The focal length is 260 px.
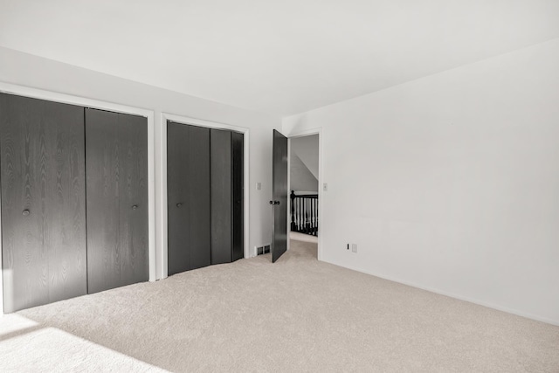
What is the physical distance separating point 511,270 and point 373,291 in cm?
122

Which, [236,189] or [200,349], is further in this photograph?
[236,189]

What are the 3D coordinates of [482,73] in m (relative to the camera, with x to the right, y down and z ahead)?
(1.92, -1.07, 2.48)

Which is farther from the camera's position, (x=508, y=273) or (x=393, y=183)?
(x=393, y=183)

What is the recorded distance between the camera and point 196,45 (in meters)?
2.19

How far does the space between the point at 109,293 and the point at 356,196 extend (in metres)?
3.06

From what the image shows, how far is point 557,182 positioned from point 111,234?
416 cm

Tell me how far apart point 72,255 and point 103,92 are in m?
1.69

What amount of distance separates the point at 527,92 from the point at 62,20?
12.2 ft

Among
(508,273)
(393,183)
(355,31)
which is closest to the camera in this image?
(355,31)

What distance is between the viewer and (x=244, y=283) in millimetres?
3004

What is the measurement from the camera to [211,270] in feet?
11.3

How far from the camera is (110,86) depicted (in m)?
2.78

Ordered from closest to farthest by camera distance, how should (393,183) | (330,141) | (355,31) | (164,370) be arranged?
(164,370) < (355,31) < (393,183) < (330,141)

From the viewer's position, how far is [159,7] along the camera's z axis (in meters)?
1.71

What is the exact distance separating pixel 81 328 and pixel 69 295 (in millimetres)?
719

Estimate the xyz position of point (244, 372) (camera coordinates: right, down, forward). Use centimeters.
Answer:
(-21, 113, 160)

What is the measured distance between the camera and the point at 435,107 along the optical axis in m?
2.79

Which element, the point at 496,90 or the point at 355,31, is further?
the point at 496,90

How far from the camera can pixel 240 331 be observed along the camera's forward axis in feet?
6.67

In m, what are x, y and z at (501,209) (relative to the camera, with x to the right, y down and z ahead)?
(2.03, 0.21, 2.39)

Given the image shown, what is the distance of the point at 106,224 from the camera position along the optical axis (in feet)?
9.15

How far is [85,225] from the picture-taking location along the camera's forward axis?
2.67m
